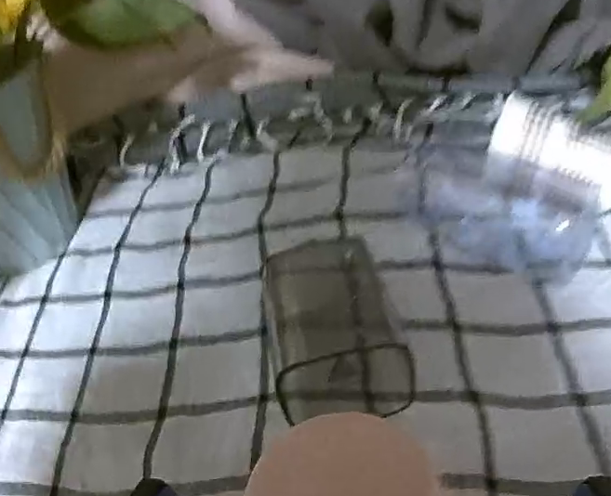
Question: how far pixel (162,387) from pixel (192,110)
Use inches.
Answer: 11.5 inches

Question: how far pixel (502,229) from pixel (526,148)
Use inches.
Answer: 2.4 inches

Question: how far pixel (327,317) from pixel (216,360)
Use inches.
Answer: 2.9 inches

Question: depth from camera for pixel (526,148)
Use inches.
Answer: 14.3 inches

